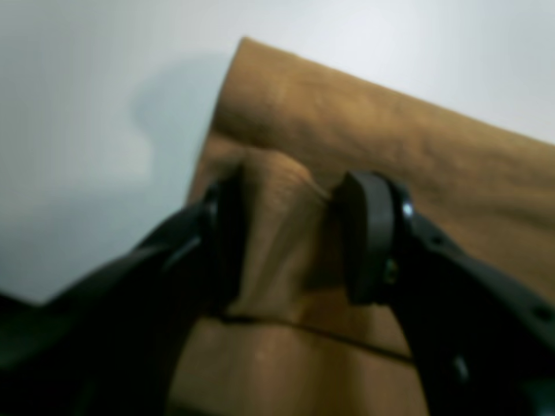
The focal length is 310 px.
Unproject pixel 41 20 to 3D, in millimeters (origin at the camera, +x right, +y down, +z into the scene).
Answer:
(-94, -75, 131)

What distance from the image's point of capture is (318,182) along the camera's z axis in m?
0.117

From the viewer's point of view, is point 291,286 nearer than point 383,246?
No

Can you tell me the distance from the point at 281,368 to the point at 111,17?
15.2 centimetres

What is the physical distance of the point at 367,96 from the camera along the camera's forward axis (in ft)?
0.393

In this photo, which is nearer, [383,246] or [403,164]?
[383,246]

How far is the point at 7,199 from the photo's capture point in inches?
5.10

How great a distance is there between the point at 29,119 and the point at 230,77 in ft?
0.270

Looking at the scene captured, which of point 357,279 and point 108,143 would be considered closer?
point 357,279

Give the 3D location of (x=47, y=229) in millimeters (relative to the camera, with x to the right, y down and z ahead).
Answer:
(-90, 9, 129)

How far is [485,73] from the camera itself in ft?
0.418

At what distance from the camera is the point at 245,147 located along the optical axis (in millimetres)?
124

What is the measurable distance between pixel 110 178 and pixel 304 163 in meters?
0.077

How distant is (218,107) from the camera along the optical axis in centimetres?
12.2

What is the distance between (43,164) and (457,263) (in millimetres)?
149

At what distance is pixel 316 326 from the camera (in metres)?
0.115

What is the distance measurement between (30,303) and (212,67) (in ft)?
0.386

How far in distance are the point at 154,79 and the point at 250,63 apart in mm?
40

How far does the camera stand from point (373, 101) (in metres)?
0.119

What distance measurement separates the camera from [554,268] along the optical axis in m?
0.115

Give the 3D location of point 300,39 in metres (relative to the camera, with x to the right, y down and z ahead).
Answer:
(0.010, -0.070, 0.130)
